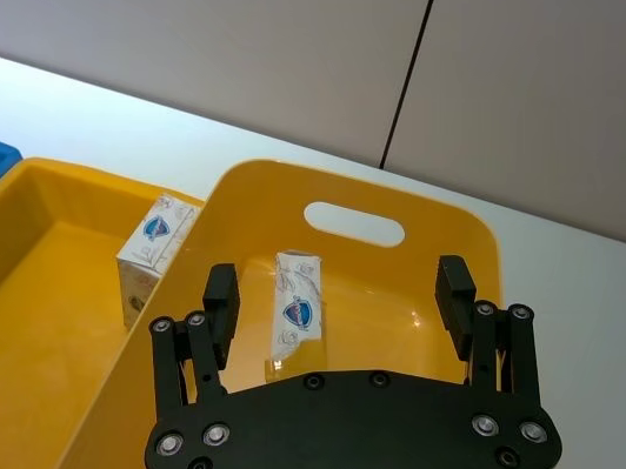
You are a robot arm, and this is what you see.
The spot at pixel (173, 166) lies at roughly 51 cm from the camera.
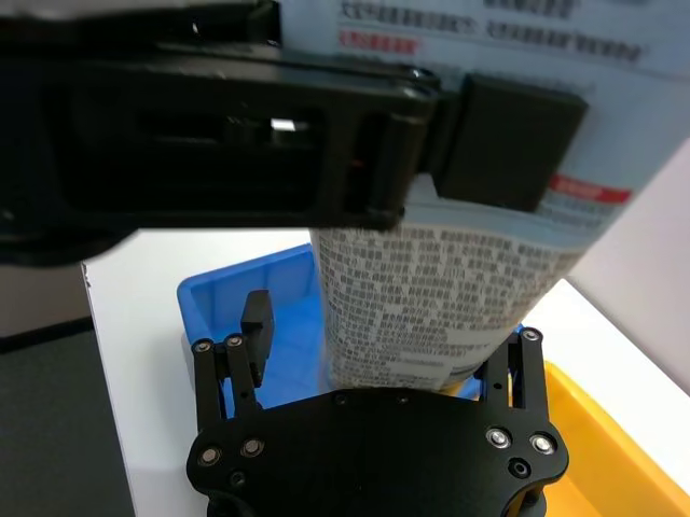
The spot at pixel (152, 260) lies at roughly 42 cm from the camera.
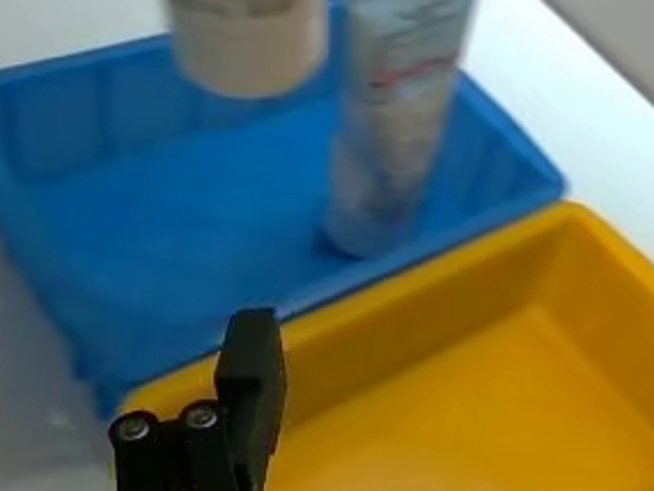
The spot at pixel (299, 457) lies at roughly 39 cm from the camera.
